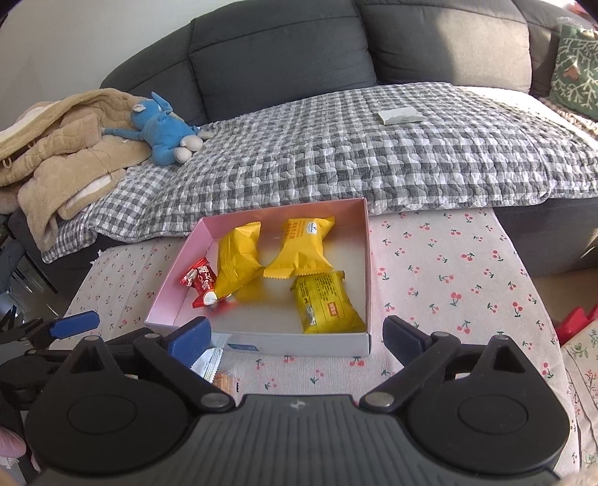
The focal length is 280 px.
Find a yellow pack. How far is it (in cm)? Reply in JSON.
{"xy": [239, 265], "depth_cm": 32.0}
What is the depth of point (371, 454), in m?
0.039
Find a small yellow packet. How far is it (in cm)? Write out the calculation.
Position in the image: (324, 307)
Edge pixels: (299, 313), (348, 299)
Span in pixels = sqrt((348 - 299)^2 + (313 - 299)^2) = 51 px
Actual span ≈ 5.1 cm
Depth = focal length * actual span / span in pixels = 280 * 5.1 / 51 = 28.0 cm
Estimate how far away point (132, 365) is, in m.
0.077
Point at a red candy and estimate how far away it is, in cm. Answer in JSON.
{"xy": [200, 277], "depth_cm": 33.5}
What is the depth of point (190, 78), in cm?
77.3
